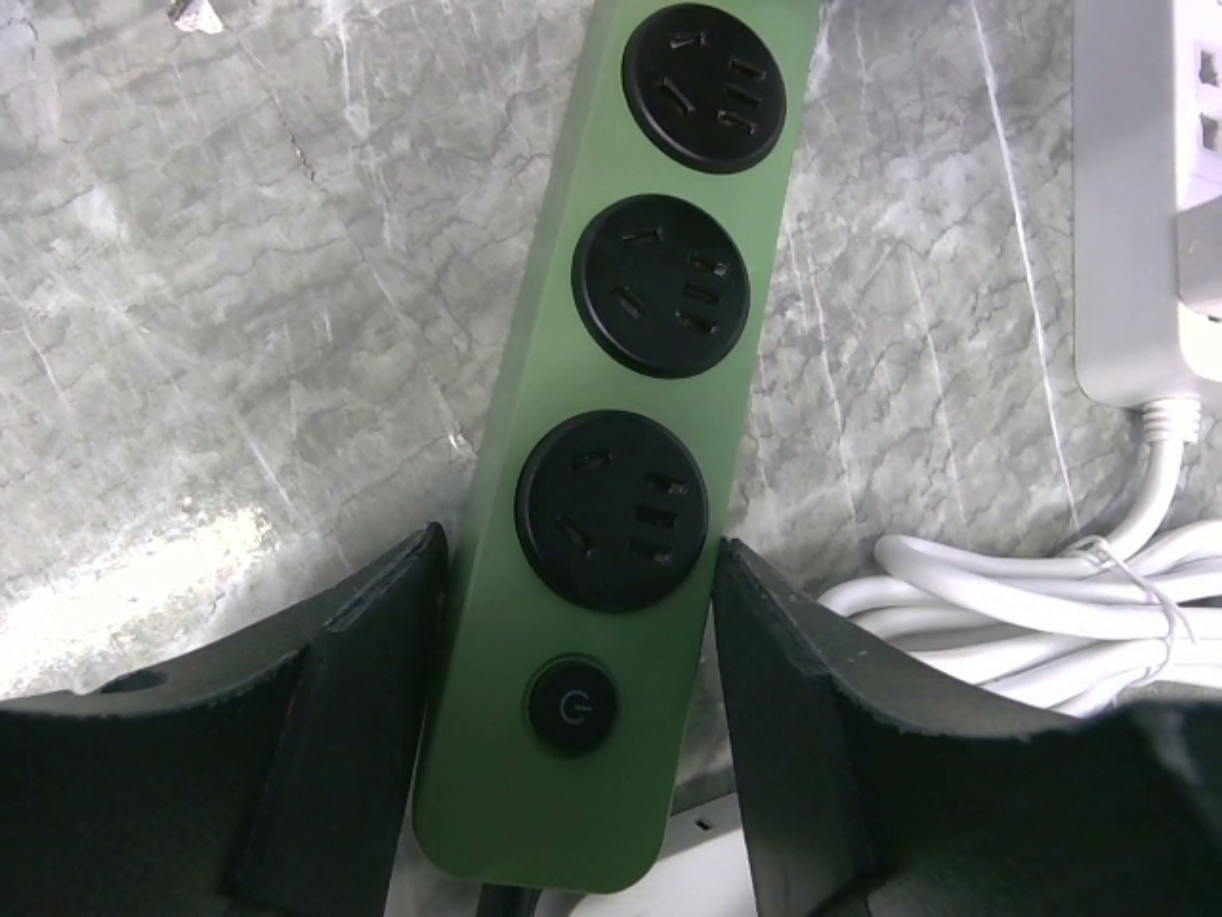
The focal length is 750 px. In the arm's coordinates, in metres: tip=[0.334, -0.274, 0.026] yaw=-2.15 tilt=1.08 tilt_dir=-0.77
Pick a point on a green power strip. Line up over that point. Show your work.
Green power strip: pixel (600, 495)
Where the gripper would land: (578, 552)
Offset right in the image ≈ -0.003 m
Offset up in the image ≈ 0.009 m
Image right, in the arm's axes = (cos(yaw), sin(yaw)) = (cos(-2.15), sin(-2.15)) = (-0.547, -0.837)
Image up, in the arm's axes = (-sin(yaw), cos(yaw)) = (0.837, -0.547)
Move = offset right × image right + offset up × image up = -0.003 × (-0.547, -0.837) + 0.009 × (0.837, -0.547) = (0.009, -0.002) m
Goal = tip + move = (0.334, -0.274) + (0.009, -0.002) = (0.343, -0.276) m
Length of the move = √(0.009² + (-0.002)²) = 0.009 m
Lined up to begin with (within 0.02 m)? 0.009 < 0.02, so yes
